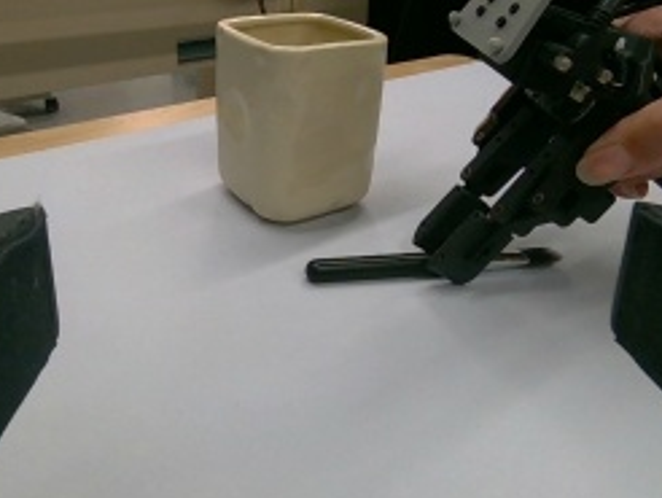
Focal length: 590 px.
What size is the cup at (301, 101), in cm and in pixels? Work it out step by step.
Real size ≈ 13.2 cm
Edge pixels: (301, 14), (301, 219)
Apparent size = 219 - 14 = 205 px
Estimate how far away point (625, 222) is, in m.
0.367
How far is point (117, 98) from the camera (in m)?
2.338
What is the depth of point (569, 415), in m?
0.229
